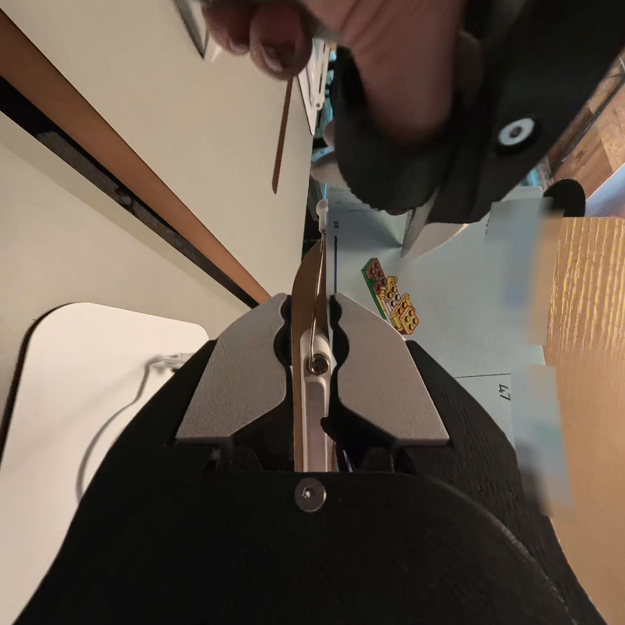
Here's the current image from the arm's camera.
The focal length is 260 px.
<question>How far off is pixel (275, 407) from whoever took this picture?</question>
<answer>It's 6.9 centimetres away.</answer>
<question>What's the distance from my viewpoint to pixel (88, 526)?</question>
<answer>Close to 4.8 centimetres.</answer>
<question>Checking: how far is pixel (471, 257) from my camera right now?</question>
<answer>Estimated at 14.5 centimetres.</answer>
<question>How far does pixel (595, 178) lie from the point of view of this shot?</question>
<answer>It's 304.9 centimetres away.</answer>
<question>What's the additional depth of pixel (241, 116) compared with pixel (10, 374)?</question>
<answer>Around 15.4 centimetres deeper.</answer>
